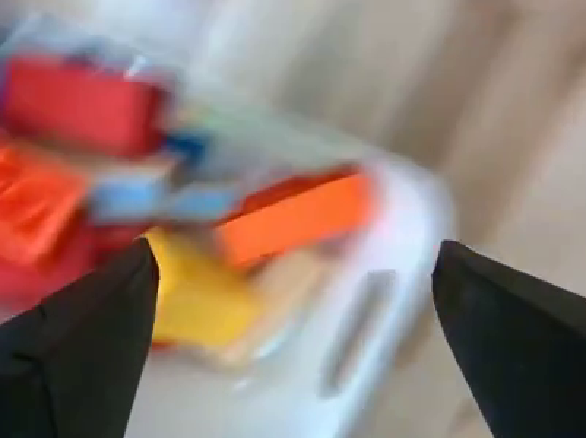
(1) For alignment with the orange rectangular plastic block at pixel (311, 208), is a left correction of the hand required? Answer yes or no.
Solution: No.
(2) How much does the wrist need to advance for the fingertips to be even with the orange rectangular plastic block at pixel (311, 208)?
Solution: 8 cm.
